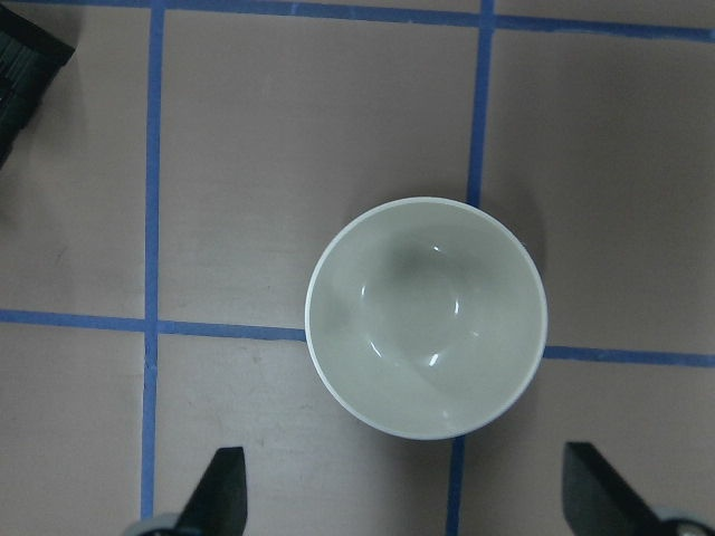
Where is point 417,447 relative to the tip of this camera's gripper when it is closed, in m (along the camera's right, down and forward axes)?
(0.029, 0.076, 0.225)

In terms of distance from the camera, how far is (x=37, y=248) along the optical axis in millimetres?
374

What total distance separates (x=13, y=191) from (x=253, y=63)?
0.20 meters

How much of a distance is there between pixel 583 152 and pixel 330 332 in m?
0.21

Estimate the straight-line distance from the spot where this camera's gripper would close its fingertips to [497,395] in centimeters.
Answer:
19.2

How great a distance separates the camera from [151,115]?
0.36m

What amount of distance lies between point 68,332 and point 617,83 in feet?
1.41

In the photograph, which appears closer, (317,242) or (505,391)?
(505,391)

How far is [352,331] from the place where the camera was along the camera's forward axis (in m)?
0.37

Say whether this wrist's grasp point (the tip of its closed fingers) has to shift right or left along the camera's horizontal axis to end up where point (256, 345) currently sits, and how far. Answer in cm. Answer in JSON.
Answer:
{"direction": "left", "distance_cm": 8.9}

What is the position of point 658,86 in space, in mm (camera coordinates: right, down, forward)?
(203, -124, 354)

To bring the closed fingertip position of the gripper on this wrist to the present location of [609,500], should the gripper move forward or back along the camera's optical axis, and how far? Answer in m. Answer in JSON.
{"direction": "back", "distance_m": 0.044}

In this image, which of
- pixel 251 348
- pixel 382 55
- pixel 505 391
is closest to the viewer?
pixel 505 391

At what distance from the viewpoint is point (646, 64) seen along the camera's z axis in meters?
0.35

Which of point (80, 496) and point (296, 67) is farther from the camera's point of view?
point (80, 496)

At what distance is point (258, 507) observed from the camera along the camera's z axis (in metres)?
0.39

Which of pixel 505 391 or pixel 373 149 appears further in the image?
pixel 373 149

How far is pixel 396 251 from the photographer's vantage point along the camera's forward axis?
36.9 centimetres

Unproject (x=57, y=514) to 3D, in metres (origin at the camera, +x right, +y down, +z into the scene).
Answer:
(-0.235, 0.191, 0.396)

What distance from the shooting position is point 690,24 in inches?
13.76

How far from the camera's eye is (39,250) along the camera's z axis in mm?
374

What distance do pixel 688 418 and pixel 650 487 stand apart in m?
0.06

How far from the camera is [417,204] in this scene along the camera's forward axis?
0.33 metres

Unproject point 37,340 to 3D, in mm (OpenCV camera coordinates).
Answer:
(-240, 54, 381)

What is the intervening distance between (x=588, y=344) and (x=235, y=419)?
0.27 meters

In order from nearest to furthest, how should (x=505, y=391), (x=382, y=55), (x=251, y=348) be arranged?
1. (x=505, y=391)
2. (x=382, y=55)
3. (x=251, y=348)

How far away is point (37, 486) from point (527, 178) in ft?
1.42
